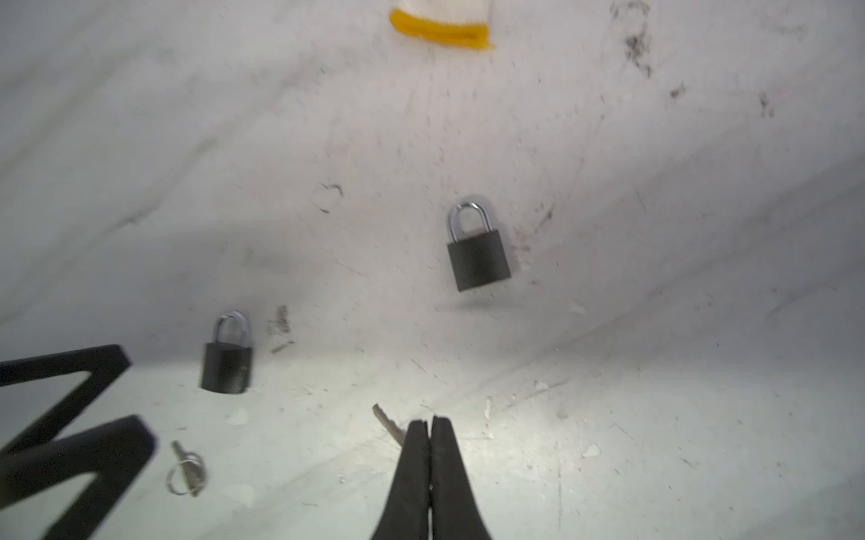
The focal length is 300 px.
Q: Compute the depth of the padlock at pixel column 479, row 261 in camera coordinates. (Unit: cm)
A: Looks like 17.7 cm.
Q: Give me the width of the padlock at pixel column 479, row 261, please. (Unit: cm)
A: Around 3.1 cm across.
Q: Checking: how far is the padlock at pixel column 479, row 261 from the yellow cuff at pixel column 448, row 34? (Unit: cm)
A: About 14.1 cm apart.
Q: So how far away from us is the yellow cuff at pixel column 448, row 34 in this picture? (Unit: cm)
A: 19.8 cm.
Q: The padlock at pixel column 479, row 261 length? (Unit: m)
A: 0.052 m.
